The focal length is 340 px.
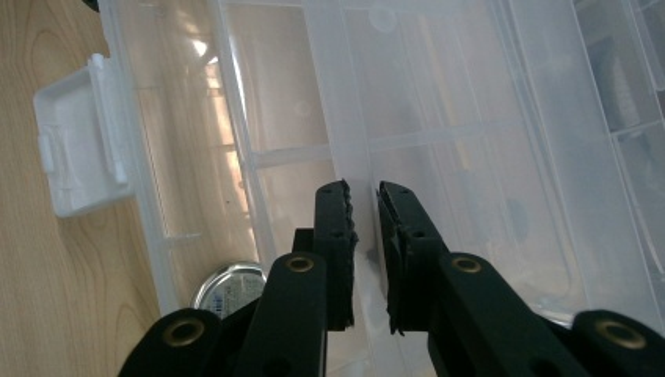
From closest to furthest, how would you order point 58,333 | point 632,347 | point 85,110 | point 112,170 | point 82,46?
point 632,347, point 112,170, point 85,110, point 58,333, point 82,46

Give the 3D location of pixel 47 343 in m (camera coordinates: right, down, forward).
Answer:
(-0.171, 0.093, 0.204)

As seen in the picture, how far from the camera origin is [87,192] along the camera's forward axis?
0.173 metres

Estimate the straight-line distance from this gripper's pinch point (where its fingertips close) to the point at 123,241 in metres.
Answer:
0.193

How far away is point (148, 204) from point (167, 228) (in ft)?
0.311

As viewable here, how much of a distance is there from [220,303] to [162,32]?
21.2cm

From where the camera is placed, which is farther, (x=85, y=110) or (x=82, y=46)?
(x=82, y=46)

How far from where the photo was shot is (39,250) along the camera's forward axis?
211 millimetres

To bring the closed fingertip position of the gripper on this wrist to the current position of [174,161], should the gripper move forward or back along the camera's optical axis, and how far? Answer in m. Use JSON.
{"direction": "forward", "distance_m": 0.140}

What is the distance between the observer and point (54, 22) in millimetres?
238

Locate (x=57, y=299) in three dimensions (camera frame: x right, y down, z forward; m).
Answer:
(-0.170, 0.069, 0.210)

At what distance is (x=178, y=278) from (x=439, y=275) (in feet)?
0.712

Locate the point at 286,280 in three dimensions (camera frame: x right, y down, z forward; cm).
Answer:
(-0.9, 1.8, 6.7)

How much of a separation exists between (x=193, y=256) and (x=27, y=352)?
0.337 ft

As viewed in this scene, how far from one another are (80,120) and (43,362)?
146 mm

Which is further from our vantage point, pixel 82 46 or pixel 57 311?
pixel 82 46

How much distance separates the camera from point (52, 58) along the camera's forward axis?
0.765ft

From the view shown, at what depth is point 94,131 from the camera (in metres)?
0.175

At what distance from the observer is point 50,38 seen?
23.5cm

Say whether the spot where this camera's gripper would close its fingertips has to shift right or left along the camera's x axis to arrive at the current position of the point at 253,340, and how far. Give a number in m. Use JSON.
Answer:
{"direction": "left", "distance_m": 0.021}

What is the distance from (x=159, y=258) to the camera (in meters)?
0.147

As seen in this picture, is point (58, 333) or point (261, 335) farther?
point (58, 333)

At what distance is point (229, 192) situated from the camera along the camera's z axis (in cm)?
26.3

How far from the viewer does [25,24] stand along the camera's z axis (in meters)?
0.231

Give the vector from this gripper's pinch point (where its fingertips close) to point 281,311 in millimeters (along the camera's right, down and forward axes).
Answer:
(-17, 15, -54)

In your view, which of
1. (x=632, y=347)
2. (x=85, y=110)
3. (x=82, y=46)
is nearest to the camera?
(x=632, y=347)

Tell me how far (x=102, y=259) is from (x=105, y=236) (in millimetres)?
15
